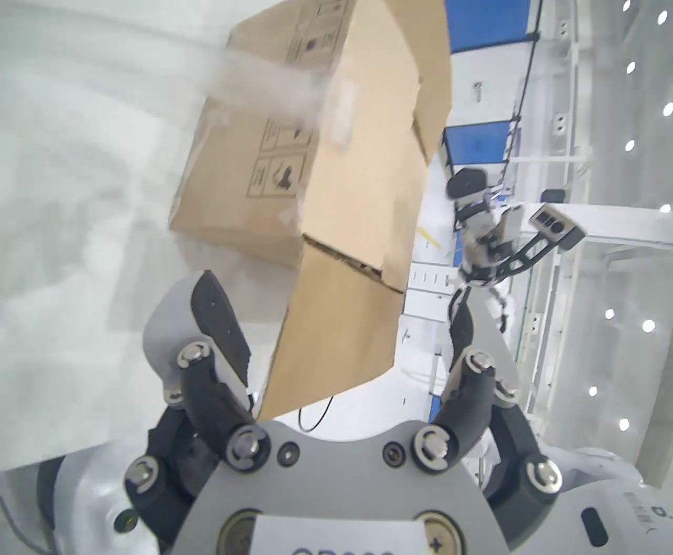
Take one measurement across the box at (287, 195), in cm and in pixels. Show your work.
Physical size ~ 32.3 cm
Endpoints: (185, 173), (415, 224)
Size in pixels = sqrt((415 - 185)**2 + (224 - 173)**2) = 236 px
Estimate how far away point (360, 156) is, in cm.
20.8
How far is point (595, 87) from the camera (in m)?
4.04
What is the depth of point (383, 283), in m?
0.33
